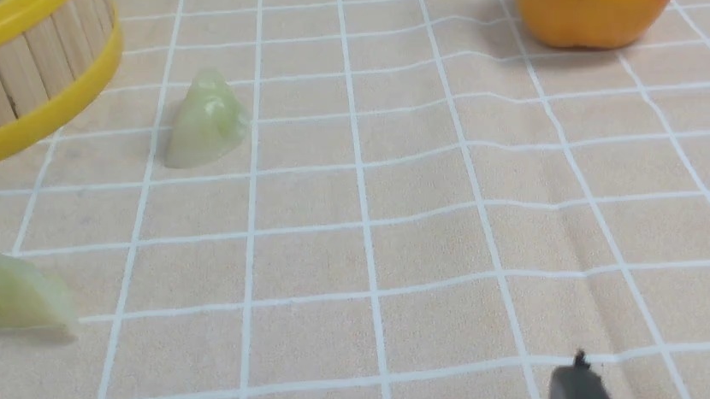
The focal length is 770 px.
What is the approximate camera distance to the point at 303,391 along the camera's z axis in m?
0.260

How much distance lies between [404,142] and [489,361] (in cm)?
13.0

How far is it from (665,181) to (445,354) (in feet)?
0.436

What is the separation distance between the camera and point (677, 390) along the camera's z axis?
251 millimetres

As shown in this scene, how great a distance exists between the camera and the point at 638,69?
1.302 feet

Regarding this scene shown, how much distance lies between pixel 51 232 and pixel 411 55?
0.670ft

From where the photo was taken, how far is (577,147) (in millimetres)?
351

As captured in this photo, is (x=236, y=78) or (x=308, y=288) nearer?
(x=308, y=288)

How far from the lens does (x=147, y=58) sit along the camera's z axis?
0.433 metres

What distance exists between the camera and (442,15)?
45.1cm

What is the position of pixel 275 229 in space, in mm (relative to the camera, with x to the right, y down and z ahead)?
(-33, 13, 323)

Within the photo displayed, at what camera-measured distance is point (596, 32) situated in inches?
15.47

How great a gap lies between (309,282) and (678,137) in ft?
0.598

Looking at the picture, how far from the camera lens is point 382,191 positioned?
13.23 inches

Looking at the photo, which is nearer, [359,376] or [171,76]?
[359,376]

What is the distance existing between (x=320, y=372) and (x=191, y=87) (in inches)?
6.95

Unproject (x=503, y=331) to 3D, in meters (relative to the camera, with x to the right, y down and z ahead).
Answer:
(0.053, 0.047, 0.274)

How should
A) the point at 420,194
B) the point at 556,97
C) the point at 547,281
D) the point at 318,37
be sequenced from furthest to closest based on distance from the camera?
1. the point at 318,37
2. the point at 556,97
3. the point at 420,194
4. the point at 547,281

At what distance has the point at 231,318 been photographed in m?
0.287

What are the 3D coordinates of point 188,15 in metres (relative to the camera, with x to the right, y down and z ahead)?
(-0.099, -0.109, 0.467)

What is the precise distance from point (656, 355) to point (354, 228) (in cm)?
12.5

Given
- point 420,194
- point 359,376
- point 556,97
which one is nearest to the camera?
point 359,376

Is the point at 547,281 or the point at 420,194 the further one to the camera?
the point at 420,194
